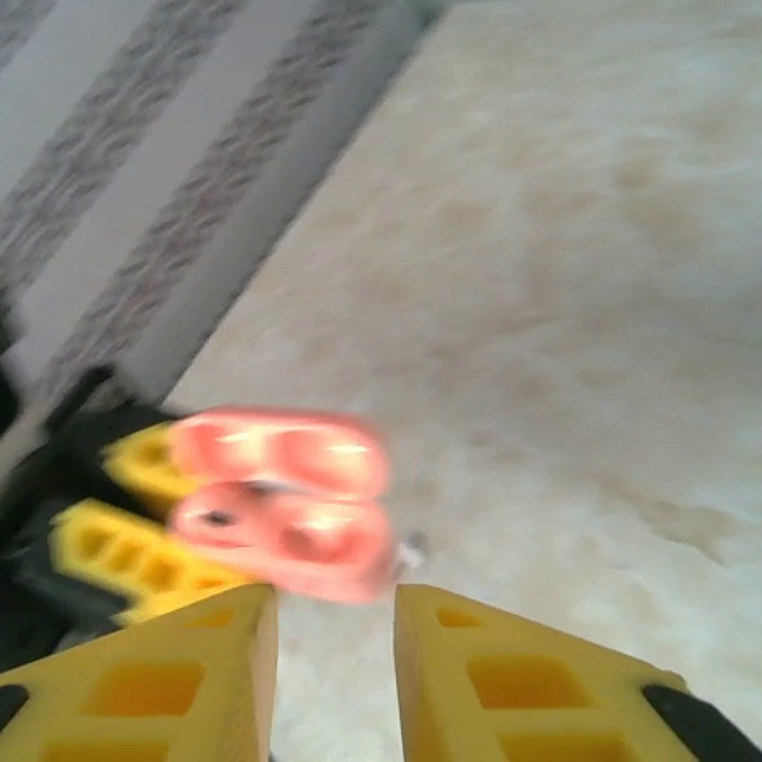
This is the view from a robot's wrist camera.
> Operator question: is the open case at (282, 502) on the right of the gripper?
no
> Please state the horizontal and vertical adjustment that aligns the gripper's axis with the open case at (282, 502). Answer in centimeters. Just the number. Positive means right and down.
[-1, 3]
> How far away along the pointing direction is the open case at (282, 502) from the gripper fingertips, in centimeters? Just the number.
7
